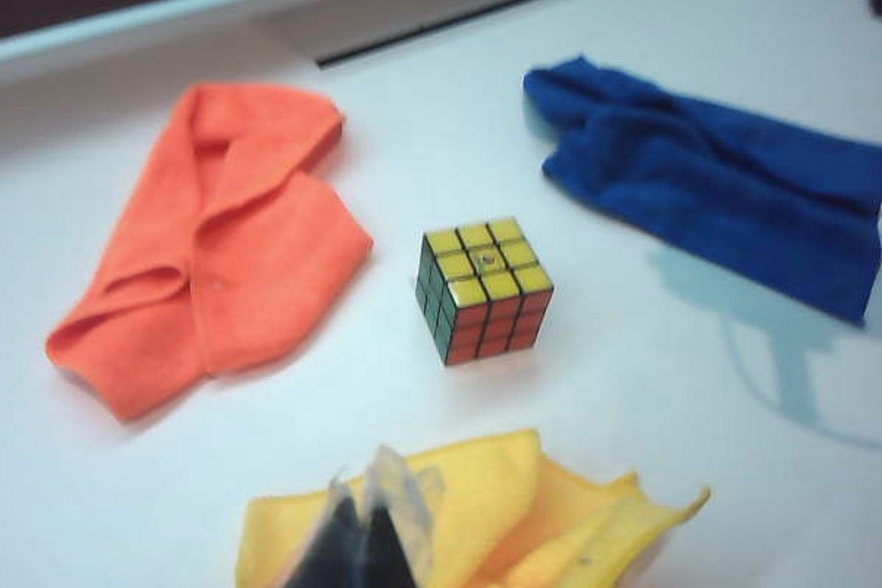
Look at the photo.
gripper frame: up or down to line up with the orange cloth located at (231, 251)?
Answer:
Down.
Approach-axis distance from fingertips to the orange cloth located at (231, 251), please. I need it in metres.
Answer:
Around 0.294 m.
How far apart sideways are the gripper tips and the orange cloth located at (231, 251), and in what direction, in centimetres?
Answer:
Left 11.2 cm.
